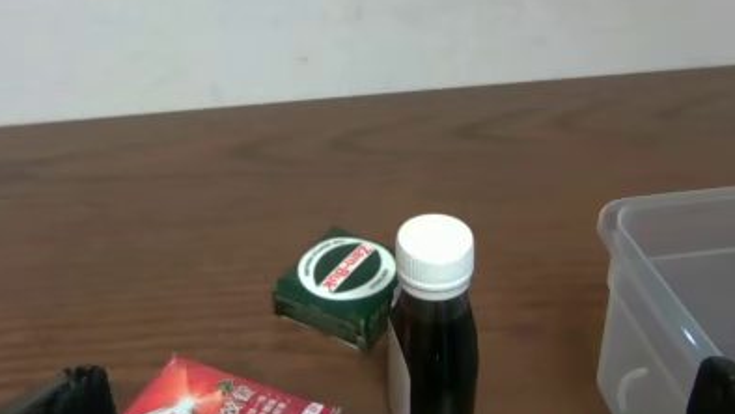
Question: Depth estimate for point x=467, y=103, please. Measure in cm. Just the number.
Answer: 59.6

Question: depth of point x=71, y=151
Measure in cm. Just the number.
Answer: 54.8

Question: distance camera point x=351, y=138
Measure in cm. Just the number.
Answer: 54.5

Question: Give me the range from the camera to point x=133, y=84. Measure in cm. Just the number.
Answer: 58.0

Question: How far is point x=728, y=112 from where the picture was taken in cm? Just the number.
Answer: 55.4

